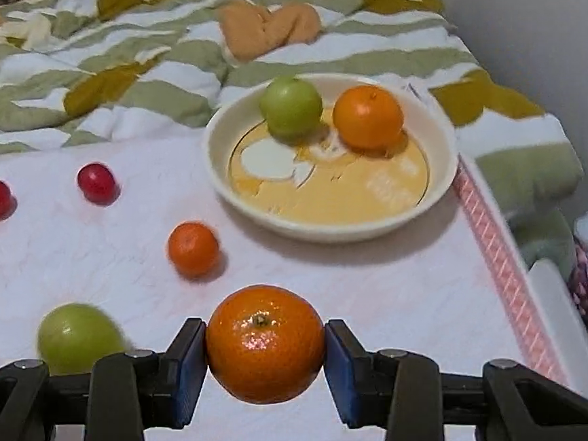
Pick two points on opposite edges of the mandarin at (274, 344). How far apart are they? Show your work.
True span ~ 3.0 cm
Endpoints: (206, 344), (324, 344)
Span in the image = 324 - 206 = 118 px
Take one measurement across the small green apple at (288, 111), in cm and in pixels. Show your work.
True span ~ 5.3 cm
Endpoints: (260, 111), (323, 111)
Span in the image = 323 - 260 = 63 px
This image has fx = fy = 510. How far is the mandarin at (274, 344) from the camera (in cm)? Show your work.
Depth = focal length * true span / span in the image = 510 * 3.0 / 118 = 13.0 cm
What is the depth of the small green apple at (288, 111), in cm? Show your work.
Depth = focal length * true span / span in the image = 510 * 5.3 / 63 = 42.9 cm
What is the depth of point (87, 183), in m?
0.397
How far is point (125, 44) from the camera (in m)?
0.991
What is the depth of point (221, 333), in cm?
12.7
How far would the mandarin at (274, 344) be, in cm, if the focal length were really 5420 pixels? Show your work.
Depth = focal length * true span / span in the image = 5420 * 3.0 / 118 = 137.8 cm
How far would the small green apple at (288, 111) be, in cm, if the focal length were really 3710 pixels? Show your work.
Depth = focal length * true span / span in the image = 3710 * 5.3 / 63 = 312.1 cm
